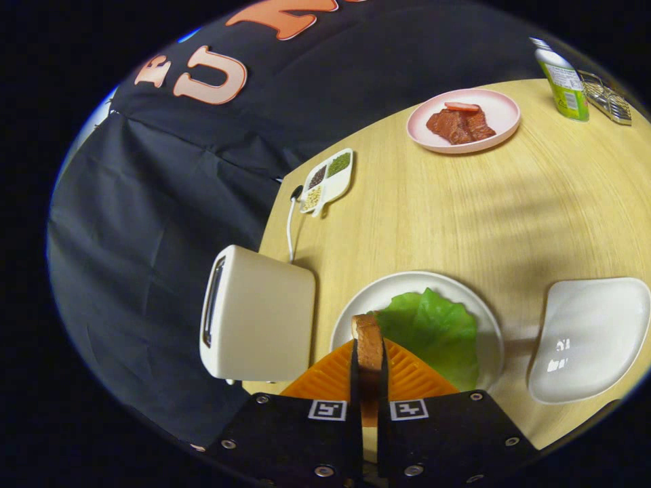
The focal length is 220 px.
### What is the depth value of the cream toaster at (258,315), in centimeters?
Roughly 27.0cm.

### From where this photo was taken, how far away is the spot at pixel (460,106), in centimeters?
Roughly 24.2cm.

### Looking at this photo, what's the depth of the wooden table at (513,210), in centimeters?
Roughly 17.7cm.

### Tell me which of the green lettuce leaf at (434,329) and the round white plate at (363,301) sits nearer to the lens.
The green lettuce leaf.

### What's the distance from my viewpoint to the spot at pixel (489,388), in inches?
Roughly 4.5in.

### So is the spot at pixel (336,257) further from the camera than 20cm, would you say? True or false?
True.

